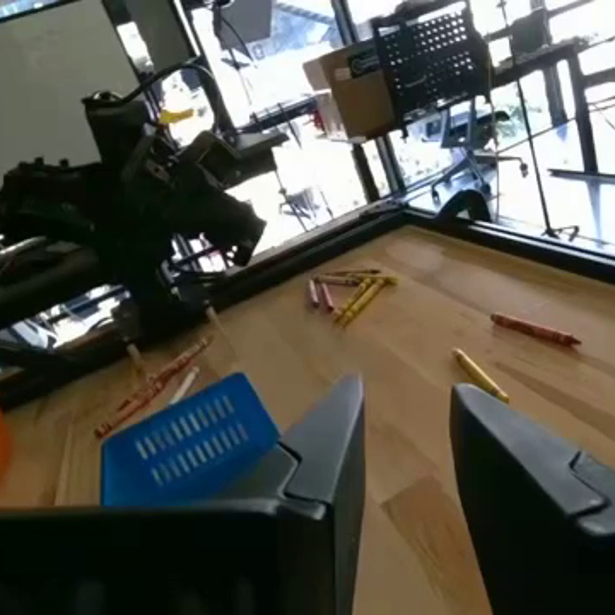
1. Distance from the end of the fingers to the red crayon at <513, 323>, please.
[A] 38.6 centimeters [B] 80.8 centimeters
A
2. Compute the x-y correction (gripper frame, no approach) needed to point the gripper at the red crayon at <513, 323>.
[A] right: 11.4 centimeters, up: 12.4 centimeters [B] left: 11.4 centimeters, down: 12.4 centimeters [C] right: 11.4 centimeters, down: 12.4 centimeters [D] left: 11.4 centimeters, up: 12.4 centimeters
C
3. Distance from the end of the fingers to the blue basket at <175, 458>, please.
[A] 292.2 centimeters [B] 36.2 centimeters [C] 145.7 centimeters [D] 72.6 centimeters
B
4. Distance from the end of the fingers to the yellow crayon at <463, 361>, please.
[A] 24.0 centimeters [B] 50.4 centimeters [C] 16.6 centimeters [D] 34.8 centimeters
D
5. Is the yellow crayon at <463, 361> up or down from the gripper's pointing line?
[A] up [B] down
B
